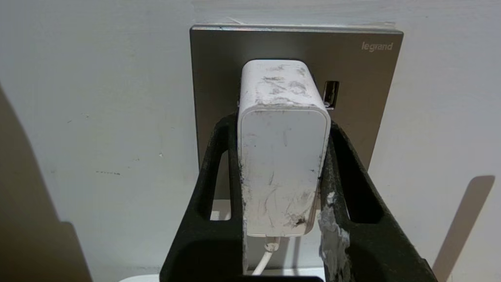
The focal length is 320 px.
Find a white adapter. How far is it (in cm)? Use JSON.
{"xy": [283, 154], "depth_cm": 10.8}
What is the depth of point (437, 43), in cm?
14.0
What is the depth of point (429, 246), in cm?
20.1
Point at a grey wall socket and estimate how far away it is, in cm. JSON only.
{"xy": [366, 86], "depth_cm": 14.2}
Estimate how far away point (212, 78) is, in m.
0.138
